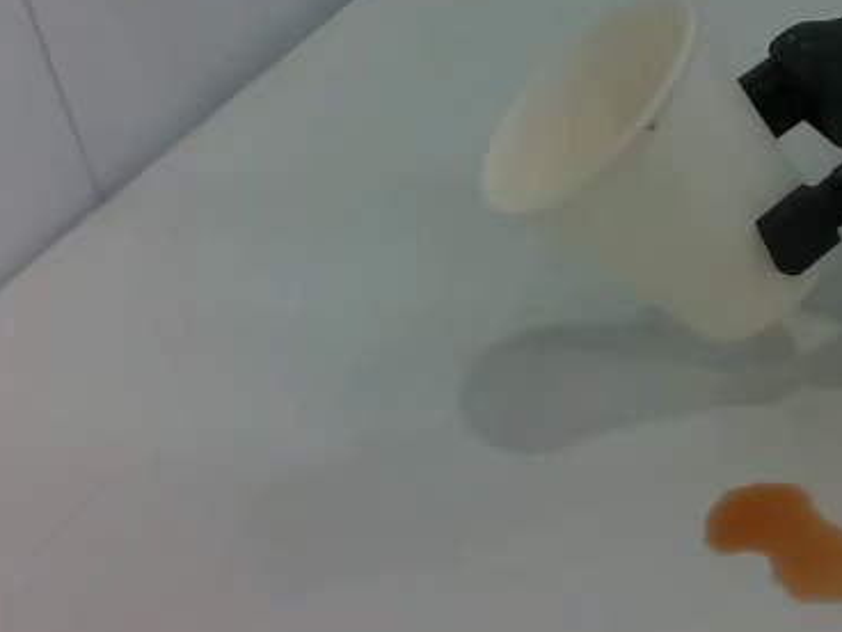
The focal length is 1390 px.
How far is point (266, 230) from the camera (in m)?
0.57
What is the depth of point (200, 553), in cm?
38.8
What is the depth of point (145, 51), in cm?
66.9
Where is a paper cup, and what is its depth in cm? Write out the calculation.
Location: (637, 147)
Opposite edges: (573, 244), (762, 124)
Size in the image = sqrt((762 - 573)^2 + (244 - 124)^2) = 224 px
Physical size: about 6.3 cm
Depth = focal length * physical size / size in the image = 1390 * 6.3 / 224 = 39.1 cm
